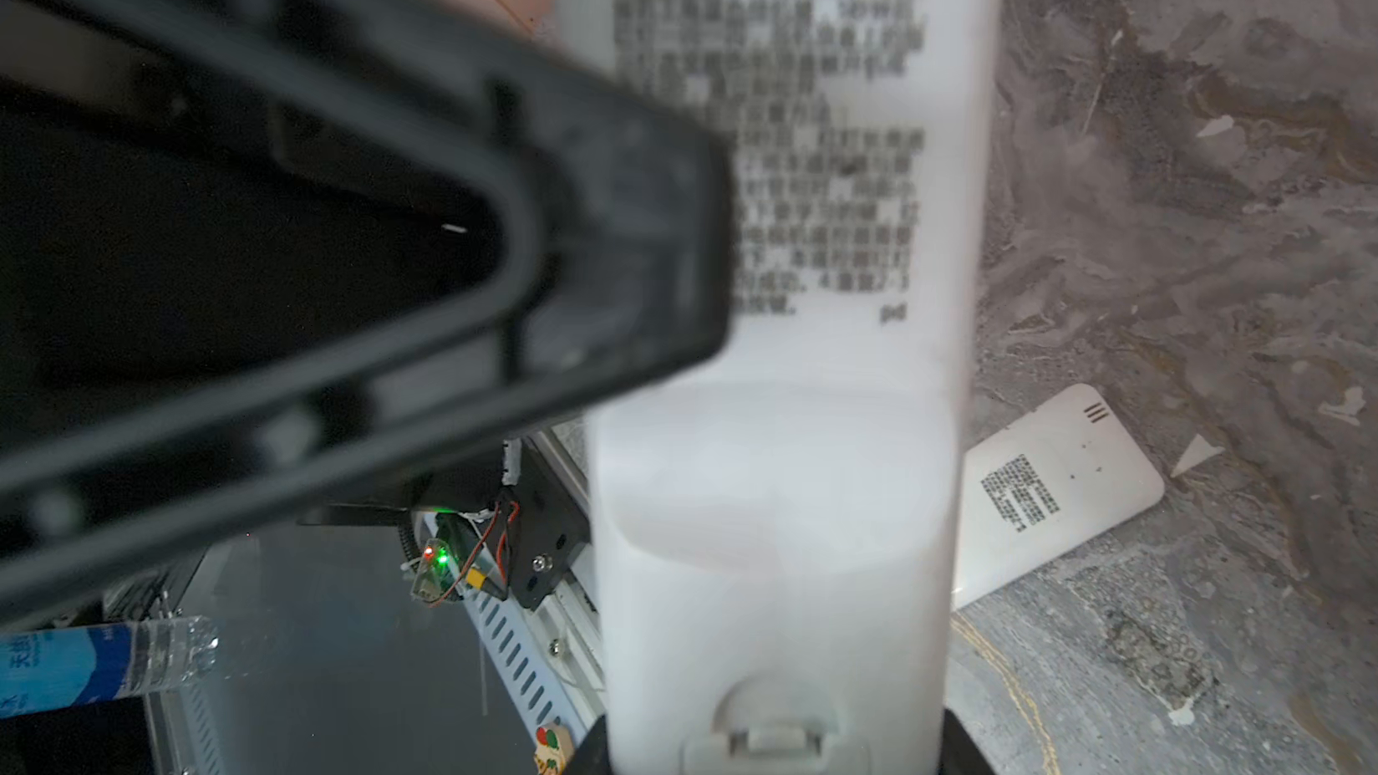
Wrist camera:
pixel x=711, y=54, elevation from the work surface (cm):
23.5
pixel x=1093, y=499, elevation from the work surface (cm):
1.7
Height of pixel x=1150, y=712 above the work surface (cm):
0.0
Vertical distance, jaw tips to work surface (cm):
18.5
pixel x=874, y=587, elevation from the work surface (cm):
20.9
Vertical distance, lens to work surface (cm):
27.6
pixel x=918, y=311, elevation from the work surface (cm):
21.6
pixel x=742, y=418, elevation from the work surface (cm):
22.2
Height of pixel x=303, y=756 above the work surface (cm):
0.0
